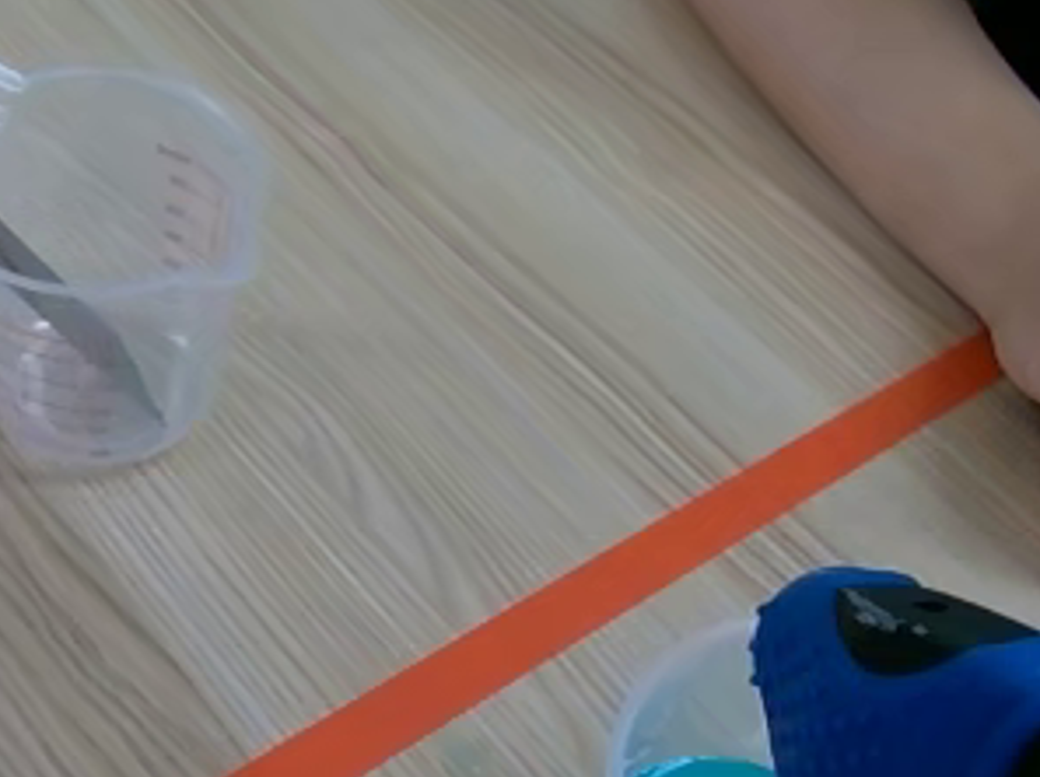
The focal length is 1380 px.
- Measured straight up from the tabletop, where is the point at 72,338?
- 6.9 cm
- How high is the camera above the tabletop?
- 33.1 cm
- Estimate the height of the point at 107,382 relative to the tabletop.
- 4.8 cm
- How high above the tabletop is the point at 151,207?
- 4.5 cm
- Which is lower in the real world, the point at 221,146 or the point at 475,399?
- the point at 475,399
